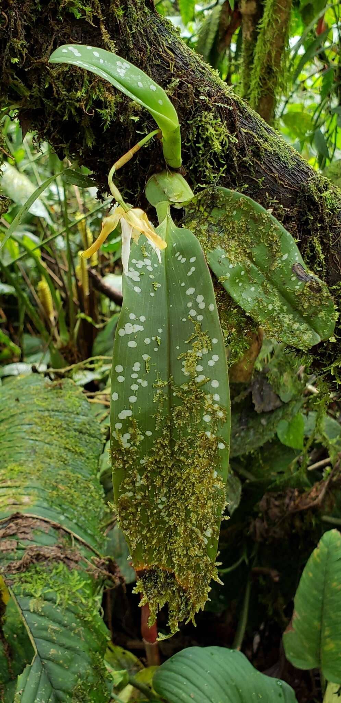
The true width of the wilted yellow flower is 43 millimetres.
